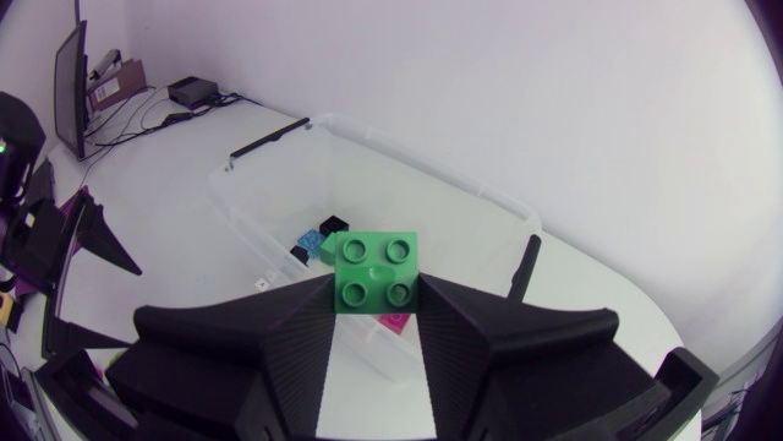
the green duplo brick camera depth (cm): 10.0
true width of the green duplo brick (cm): 3.0
